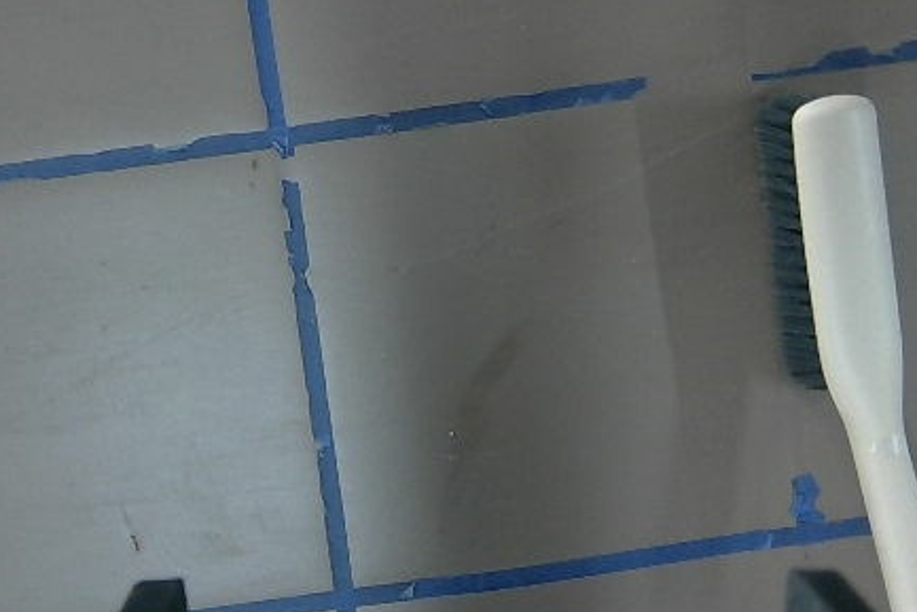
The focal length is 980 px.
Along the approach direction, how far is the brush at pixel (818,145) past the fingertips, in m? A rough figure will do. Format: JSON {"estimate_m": 0.29}
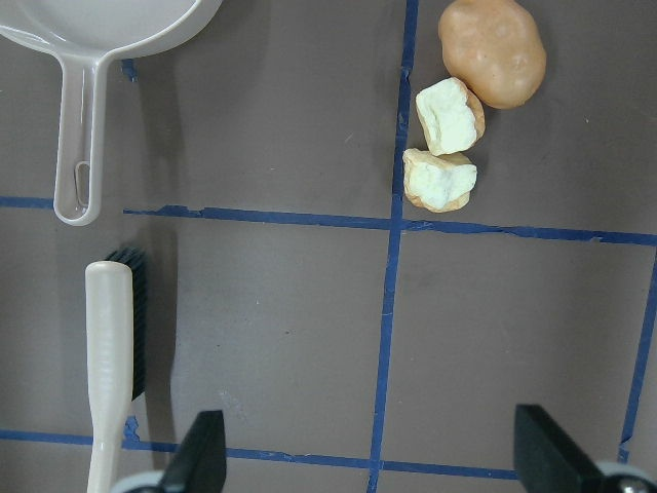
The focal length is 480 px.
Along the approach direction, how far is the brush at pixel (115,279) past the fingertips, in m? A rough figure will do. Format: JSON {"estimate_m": 0.24}
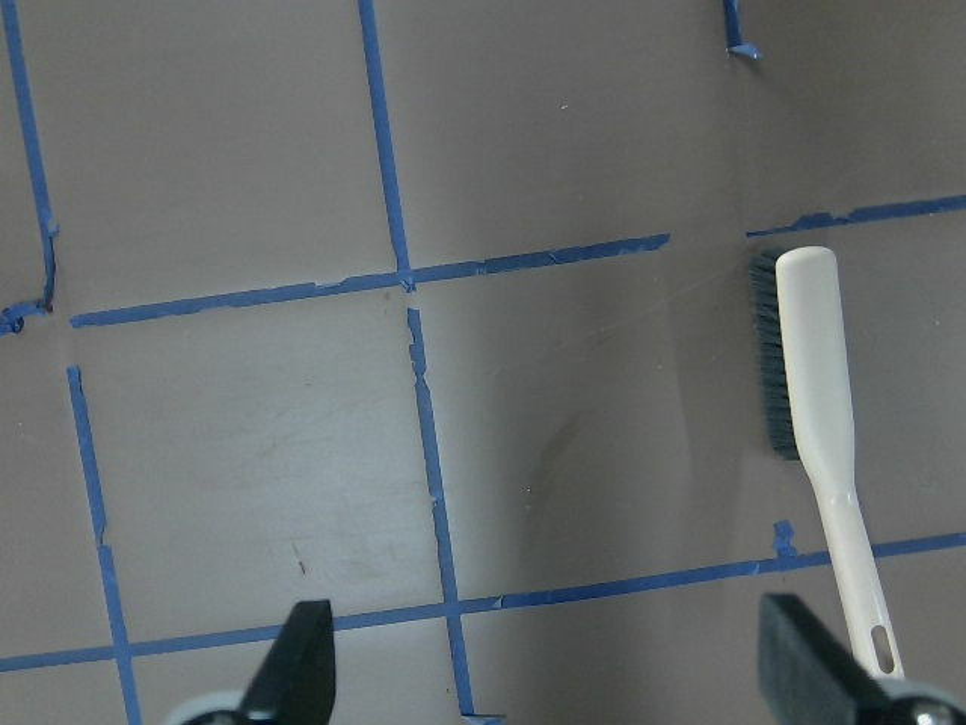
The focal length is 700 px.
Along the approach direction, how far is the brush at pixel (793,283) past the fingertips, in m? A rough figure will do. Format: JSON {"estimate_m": 0.29}
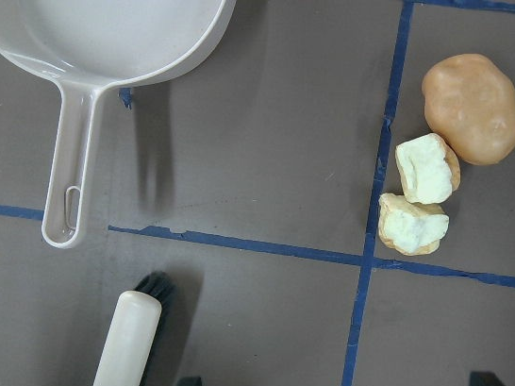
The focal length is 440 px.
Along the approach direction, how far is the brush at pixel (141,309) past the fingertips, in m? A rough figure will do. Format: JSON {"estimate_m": 0.24}
